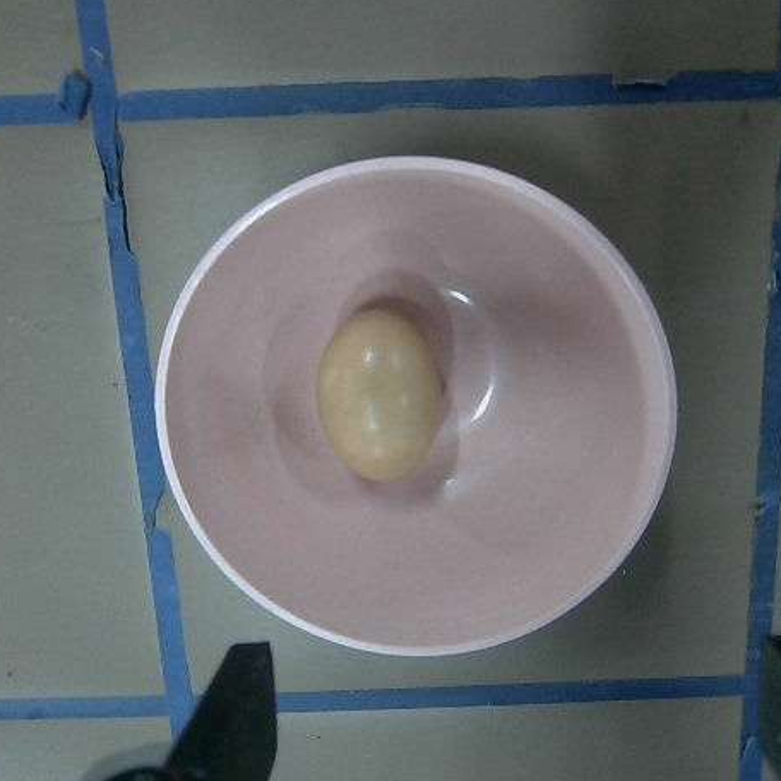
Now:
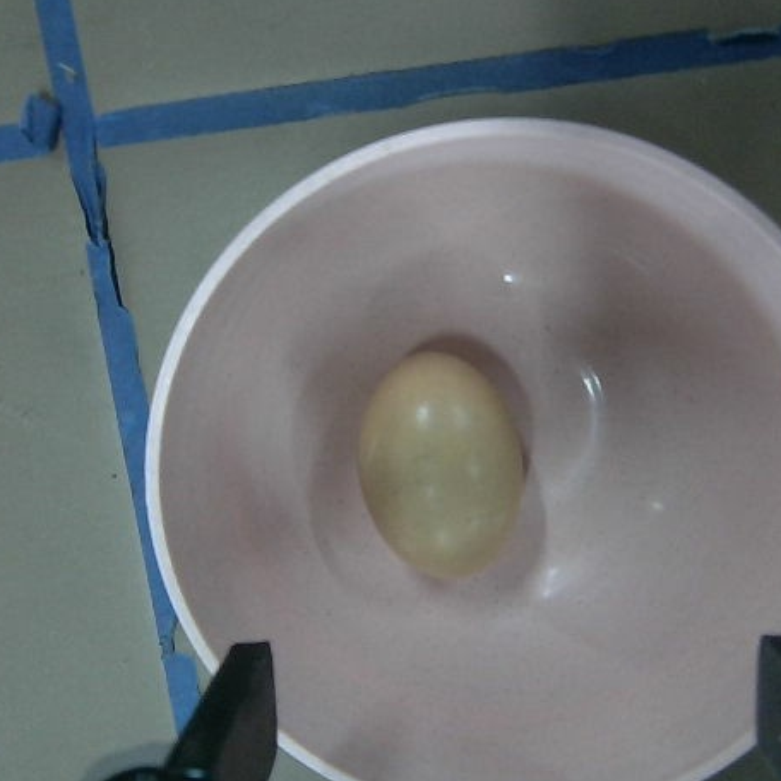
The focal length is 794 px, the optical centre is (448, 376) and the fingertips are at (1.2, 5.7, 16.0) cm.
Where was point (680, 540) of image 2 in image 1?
[548, 464]
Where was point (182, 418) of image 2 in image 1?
[183, 351]
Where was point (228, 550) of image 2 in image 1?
[209, 449]
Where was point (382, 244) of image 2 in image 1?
[343, 228]
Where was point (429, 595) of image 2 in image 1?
[362, 493]
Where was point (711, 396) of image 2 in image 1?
[580, 360]
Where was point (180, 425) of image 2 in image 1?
[181, 356]
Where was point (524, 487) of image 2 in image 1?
[442, 417]
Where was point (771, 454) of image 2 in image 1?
[615, 406]
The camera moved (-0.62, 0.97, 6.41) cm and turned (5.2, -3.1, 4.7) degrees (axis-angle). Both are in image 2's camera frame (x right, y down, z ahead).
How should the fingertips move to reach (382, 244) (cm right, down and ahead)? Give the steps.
Same point in image 1: (343, 228)
Lens distortion: small
With the camera's turn undone = (343, 228) rotated by (-5.2, 3.1, -4.7) degrees = (379, 309)
Disparity in y = 309 - 244 = 65 px
Pixels from centre = 309 - 376 = -67 px
Depth = (focal length · move down - pixels from centre · move ahead) / disparity = (794 · 0.97 - (-67) · 6.41) / 65 = (770.18 - (-429.47)) / 65 = 1199.65 / 65 = 18.5 cm
Right of the camera = (x - centre x) · depth / focal length = (382 - 448) · 18.5 / 794 = -1.5 cm
Down from the camera = (y - centre y) · depth / focal length = (244 - 376) · 18.5 / 794 = -3.1 cm
Offset = (right, down, depth) - fingertips = (-1.5, -3.1, 18.5) - (1.2, 5.7, 16.0) = (-2.7, -8.8, 2.5) cm
Between the fingers? no
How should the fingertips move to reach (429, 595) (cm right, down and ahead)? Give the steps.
Same point in image 1: (362, 493)
Lens distortion: small
With the camera's turn undone = (362, 493) rotated by (-5.2, 3.1, -4.7) degrees = (417, 572)
Disparity in y = 572 - 595 = -23 px
Pixels from centre = 572 - 376 = 196 px
Depth = (focal length · move down - pixels from centre · move ahead) / disparity = (794 · 0.97 - 196 · 6.41) / (-23) = (770.18 - 1256.36) / (-23) = -486.18 / (-23) = 21.1 cm
Right of the camera = (x - centre x) · depth / focal length = (429 - 448) · 21.1 / 794 = -0.5 cm
Down from the camera = (y - centre y) · depth / focal length = (595 - 376) · 21.1 / 794 = 5.8 cm
Offset = (right, down, depth) - fingertips = (-0.5, 5.8, 21.1) - (1.2, 5.7, 16.0) = (-1.7, 0.1, 5.1) cm
Between the fingers? no
